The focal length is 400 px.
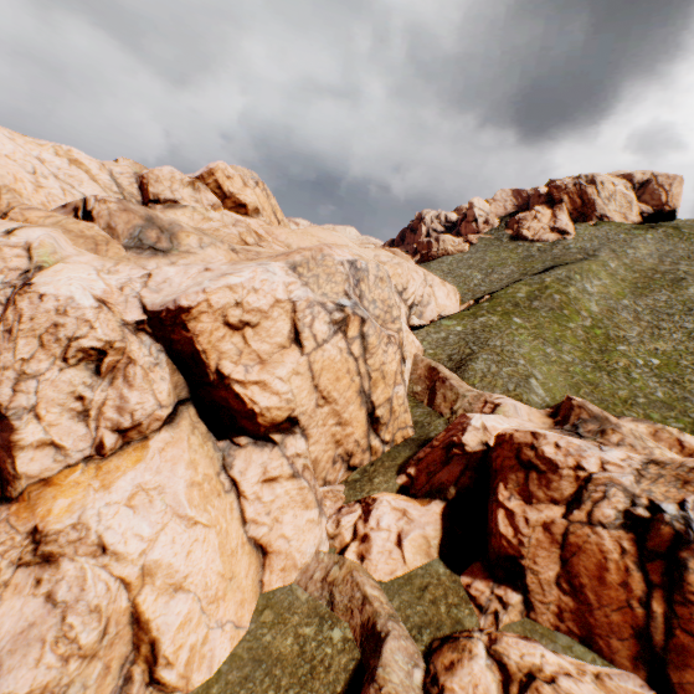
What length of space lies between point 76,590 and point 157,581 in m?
2.74

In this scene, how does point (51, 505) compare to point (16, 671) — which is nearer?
point (16, 671)

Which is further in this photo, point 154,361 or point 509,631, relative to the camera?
point 154,361

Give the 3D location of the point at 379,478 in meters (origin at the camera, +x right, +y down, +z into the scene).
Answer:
(2.25, 9.02, 27.36)

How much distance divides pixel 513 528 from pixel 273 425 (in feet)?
44.0

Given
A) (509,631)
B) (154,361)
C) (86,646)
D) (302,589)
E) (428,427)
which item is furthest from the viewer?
(428,427)

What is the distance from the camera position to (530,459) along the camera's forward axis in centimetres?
2098

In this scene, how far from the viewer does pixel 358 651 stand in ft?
54.6

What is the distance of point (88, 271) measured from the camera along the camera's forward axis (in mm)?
24103

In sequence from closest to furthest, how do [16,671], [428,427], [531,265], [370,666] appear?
[16,671], [370,666], [428,427], [531,265]

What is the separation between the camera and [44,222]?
27142 mm

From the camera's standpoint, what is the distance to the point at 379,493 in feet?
84.2

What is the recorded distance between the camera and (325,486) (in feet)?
87.6

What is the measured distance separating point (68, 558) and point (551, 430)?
1151 inches

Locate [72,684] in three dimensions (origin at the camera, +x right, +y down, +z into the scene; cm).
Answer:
(-914, 1127, 1381)

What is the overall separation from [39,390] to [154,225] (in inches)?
626

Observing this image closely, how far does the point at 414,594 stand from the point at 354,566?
3095mm

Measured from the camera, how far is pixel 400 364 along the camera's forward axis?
32.0 m

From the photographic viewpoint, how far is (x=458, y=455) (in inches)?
991

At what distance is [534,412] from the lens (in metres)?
32.1

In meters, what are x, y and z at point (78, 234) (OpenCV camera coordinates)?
(-18.15, -7.68, 27.52)

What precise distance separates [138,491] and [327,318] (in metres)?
13.4

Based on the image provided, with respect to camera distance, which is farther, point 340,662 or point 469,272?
point 469,272
